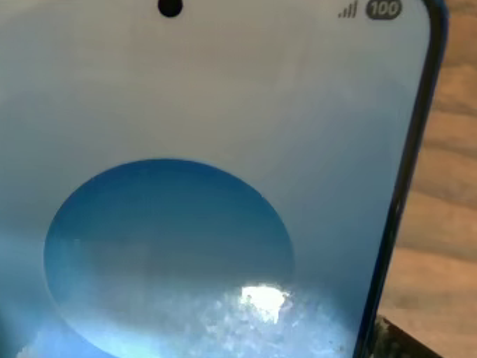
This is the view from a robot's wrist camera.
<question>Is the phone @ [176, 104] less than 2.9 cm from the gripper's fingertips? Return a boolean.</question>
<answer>false</answer>
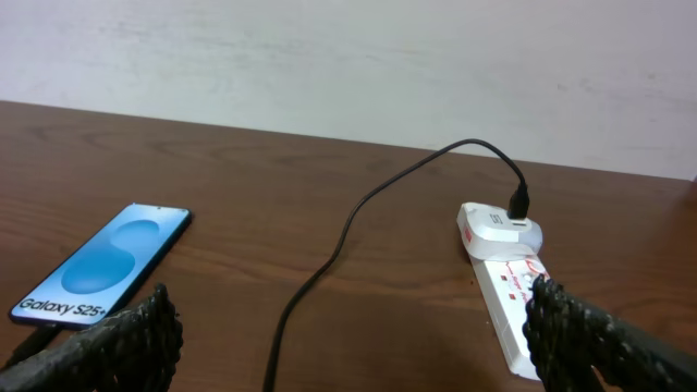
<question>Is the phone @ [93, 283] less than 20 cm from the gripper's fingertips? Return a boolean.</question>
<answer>false</answer>
